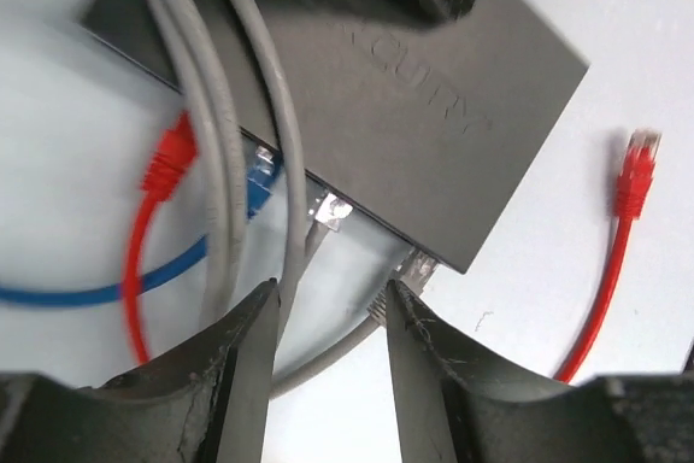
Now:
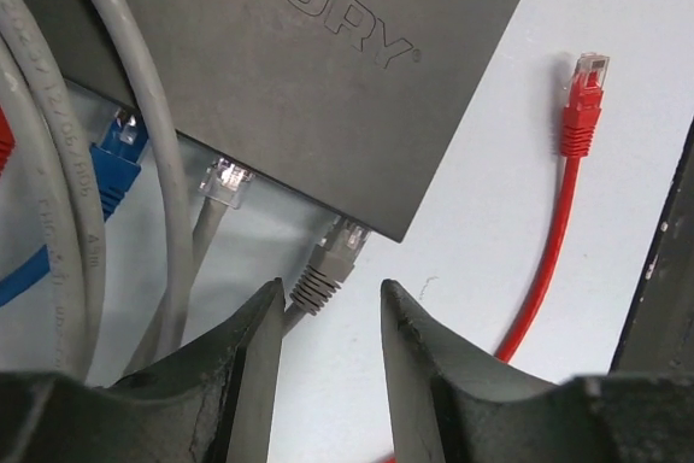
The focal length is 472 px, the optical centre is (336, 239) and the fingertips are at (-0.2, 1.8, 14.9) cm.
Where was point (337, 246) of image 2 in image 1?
[411, 271]
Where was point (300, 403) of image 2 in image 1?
[369, 410]
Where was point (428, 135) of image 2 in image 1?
[494, 188]
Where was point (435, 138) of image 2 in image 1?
[499, 190]
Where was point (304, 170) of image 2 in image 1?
[393, 206]
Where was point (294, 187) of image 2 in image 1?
[383, 219]
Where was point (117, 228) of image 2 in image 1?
[249, 237]
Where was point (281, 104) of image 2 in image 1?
[381, 154]
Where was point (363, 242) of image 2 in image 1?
[432, 272]
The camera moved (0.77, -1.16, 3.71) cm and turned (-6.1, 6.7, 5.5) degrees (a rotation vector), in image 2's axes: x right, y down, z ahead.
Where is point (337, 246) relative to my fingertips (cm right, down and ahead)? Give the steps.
Match in image 1: (411, 271)
Lens distortion: small
Corrected for the turn = (411, 271) rotated by (6.1, -6.7, -5.5) degrees = (355, 216)
Disparity in y = 216 - 246 = -30 px
Pixels from centre = 216 - 239 = -23 px
Depth = (focal length * move down - pixels from centre * move ahead) / disparity = (472 * (-1.16) - (-23) * 3.71) / (-30) = (-547.52 - (-85.33)) / (-30) = -462.19 / (-30) = 15.4 cm
Right of the camera = (x - centre x) * depth / focal length = (337 - 336) * 15.4 / 472 = 0.0 cm
Down from the camera = (y - centre y) * depth / focal length = (246 - 239) * 15.4 / 472 = 0.2 cm
Offset = (right, down, depth) - fingertips = (0.0, 0.2, 15.4) - (-0.2, 1.8, 14.9) = (0.2, -1.6, 0.5) cm
If I closed now, would that point be between the fingertips? maybe
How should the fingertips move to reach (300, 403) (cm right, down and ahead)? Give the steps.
Match in image 1: (369, 410)
Lens distortion: small
Corrected for the turn = (369, 410) rotated by (6.1, -6.7, -5.5) degrees = (327, 353)
Disparity in y = 353 - 403 = -50 px
Pixels from centre = 353 - 239 = 114 px
Depth = (focal length * move down - pixels from centre * move ahead) / disparity = (472 * (-1.16) - 114 * 3.71) / (-50) = (-547.52 - 422.94) / (-50) = -970.46 / (-50) = 19.4 cm
Right of the camera = (x - centre x) * depth / focal length = (300 - 336) * 19.4 / 472 = -1.5 cm
Down from the camera = (y - centre y) * depth / focal length = (403 - 239) * 19.4 / 472 = 6.7 cm
Offset = (right, down, depth) - fingertips = (-1.5, 6.7, 19.4) - (-0.2, 1.8, 14.9) = (-1.3, 4.9, 4.5) cm
If I closed now, would that point be between the fingertips? no
